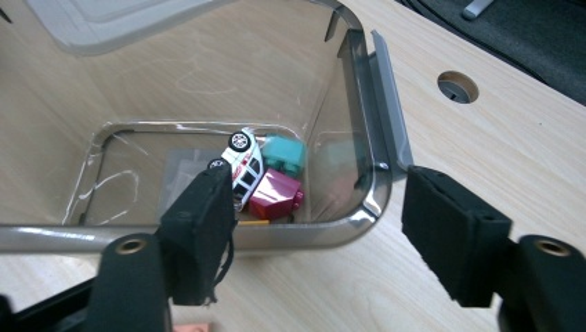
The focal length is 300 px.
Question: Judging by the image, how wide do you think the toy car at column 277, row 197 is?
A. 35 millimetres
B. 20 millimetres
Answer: A

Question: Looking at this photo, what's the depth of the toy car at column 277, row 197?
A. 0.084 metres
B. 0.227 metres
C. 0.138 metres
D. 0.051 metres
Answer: B

